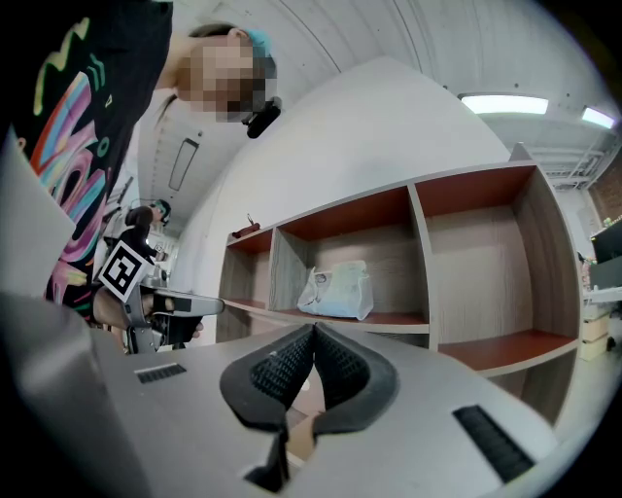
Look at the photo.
camera to point (400, 327) distance pls
[1] 164 millimetres
[2] 353 millimetres
Answer:
1
Does point (328, 242) lie beyond 500 millimetres of the camera?
[1] No
[2] Yes
Answer:
1
Please determine whether point (181, 217) is closer to the camera than point (306, 122).
[1] No
[2] Yes
Answer:
1
If you measured from the camera, would point (213, 200) or point (418, 261) be closer?
[1] point (418, 261)
[2] point (213, 200)
Answer:
1
